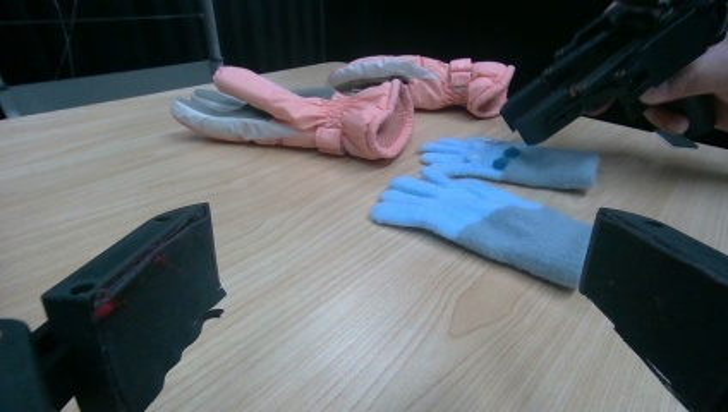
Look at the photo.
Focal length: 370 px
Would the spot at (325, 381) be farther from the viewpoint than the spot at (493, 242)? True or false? False.
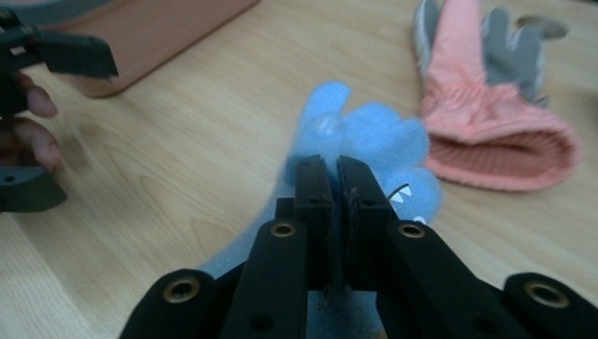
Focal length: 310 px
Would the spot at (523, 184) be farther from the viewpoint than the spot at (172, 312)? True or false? True.
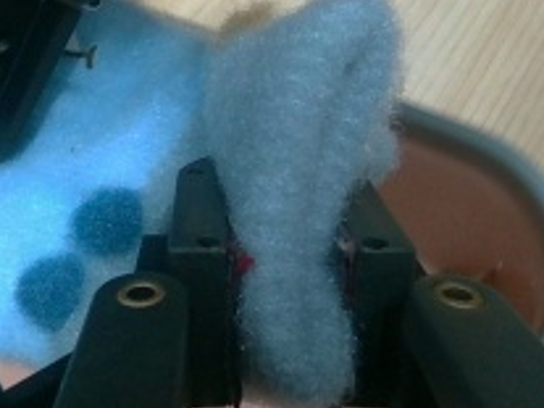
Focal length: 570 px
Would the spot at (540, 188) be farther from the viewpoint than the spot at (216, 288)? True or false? True.
